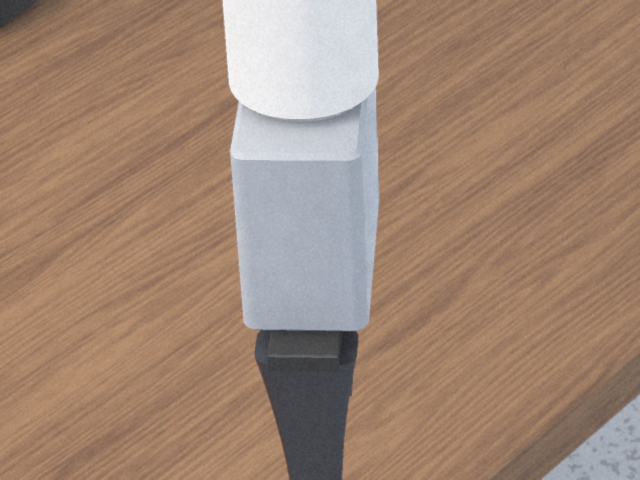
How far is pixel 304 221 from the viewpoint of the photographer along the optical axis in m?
0.628

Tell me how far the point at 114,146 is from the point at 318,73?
0.437 m

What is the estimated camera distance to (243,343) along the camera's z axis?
94.1 centimetres

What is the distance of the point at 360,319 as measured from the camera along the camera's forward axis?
0.648 meters

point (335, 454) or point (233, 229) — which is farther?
point (233, 229)

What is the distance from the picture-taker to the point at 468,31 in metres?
1.116

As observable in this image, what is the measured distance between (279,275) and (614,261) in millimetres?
370

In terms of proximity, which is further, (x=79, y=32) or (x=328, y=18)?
(x=79, y=32)

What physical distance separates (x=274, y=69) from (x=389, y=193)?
15.97 inches

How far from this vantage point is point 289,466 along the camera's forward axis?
0.686 m

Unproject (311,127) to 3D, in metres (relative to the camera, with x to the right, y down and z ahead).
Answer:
(-0.002, -0.030, 0.625)

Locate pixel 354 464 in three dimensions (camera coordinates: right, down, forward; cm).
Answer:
(1.3, 8.6, 88.8)

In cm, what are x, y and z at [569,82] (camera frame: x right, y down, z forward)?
(11.7, -7.4, 108.4)

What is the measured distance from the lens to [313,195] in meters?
0.622

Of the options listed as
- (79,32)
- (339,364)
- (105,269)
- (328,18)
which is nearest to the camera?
(328,18)

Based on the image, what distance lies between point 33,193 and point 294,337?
38.6 centimetres

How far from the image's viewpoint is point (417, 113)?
3.491ft

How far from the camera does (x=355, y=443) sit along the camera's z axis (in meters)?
0.897

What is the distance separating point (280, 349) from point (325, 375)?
0.053 feet

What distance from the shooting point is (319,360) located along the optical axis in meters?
0.644

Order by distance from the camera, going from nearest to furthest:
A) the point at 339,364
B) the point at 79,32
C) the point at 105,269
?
1. the point at 339,364
2. the point at 105,269
3. the point at 79,32

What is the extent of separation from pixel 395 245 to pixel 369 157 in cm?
34.3

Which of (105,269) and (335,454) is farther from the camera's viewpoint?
(105,269)
